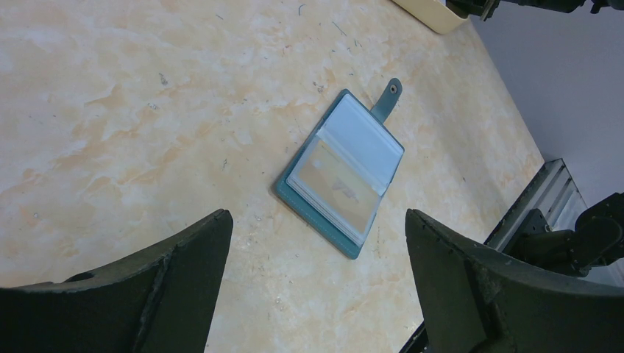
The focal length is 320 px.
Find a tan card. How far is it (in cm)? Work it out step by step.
Position in the image: (328, 176)
Edge pixels: (308, 157), (371, 214)
Size in the image = √((371 - 308)² + (214 - 157)²) = 85 px
Actual size ≈ 8.5 cm
Distance from the camera = focal length × actual size / size in the image = 320 × 8.5 / 85 = 32.0 cm
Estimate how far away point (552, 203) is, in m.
0.58
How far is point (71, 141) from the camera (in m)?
0.21
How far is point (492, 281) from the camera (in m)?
0.07
